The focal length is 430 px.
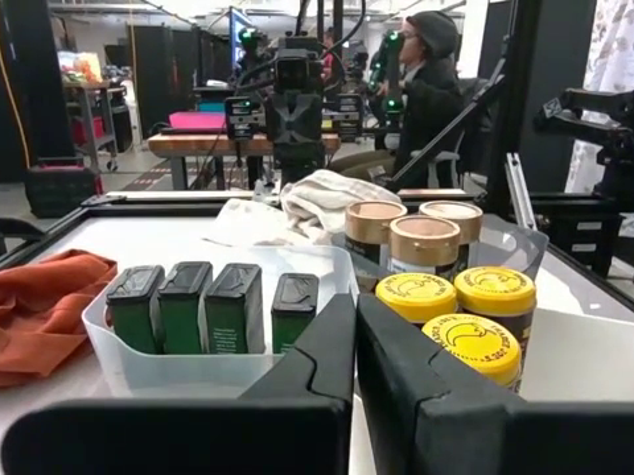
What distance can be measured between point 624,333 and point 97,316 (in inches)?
14.20

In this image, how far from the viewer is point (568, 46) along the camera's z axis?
2179 mm

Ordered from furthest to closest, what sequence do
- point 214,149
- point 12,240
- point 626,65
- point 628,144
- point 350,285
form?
point 626,65
point 214,149
point 628,144
point 12,240
point 350,285

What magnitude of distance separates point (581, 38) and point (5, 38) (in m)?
3.99

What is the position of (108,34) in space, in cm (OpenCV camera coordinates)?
(-219.6, -214.0, 450.3)

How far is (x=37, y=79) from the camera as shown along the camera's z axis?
3.43m

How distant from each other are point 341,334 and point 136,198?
81.2 cm

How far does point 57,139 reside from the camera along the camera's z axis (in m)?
3.55

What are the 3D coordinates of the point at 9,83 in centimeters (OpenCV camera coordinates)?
(-242.8, -121.6, 336.5)

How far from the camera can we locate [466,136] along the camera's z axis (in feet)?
2.54

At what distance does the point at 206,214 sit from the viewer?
0.76m

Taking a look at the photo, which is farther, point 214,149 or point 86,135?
point 86,135

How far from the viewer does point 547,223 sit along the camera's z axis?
79.9 centimetres

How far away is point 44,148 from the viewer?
3564 millimetres

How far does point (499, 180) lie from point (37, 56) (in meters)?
3.90

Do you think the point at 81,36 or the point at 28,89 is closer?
the point at 28,89

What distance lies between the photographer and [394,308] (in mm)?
242

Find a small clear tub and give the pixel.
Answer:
(111, 356)
